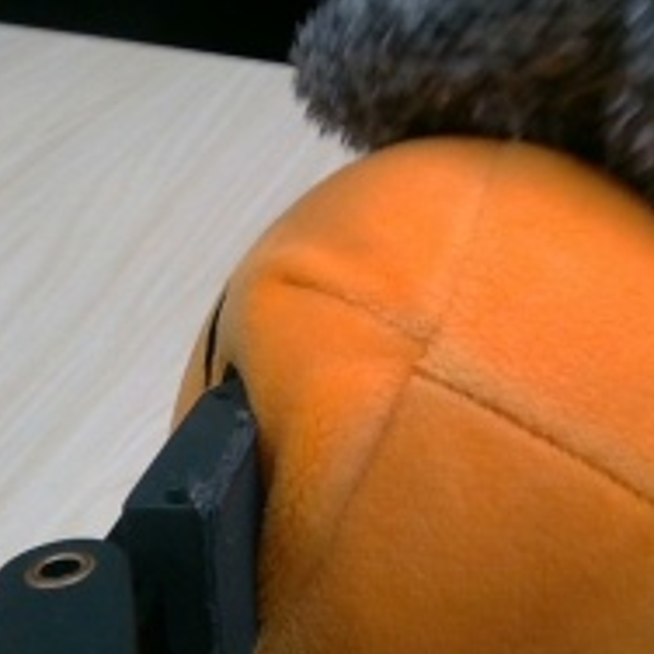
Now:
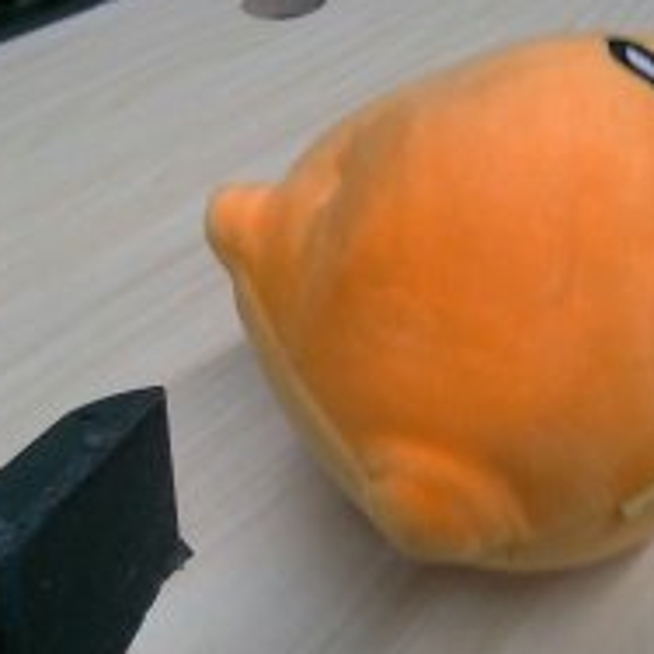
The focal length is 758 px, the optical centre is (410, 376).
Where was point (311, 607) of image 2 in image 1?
out of view
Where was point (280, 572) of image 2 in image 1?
out of view
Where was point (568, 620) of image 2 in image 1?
out of view
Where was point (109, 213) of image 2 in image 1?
out of view
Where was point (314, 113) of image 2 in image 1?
out of view
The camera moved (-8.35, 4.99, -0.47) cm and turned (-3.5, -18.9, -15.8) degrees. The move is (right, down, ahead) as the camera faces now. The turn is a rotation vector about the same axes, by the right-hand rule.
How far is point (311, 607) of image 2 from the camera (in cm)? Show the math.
Match in image 1: out of view, so can't triangulate
Depth by eye: about 19.4 cm
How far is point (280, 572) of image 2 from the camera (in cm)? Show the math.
Match in image 1: out of view, so can't triangulate
Depth by eye: about 20.1 cm
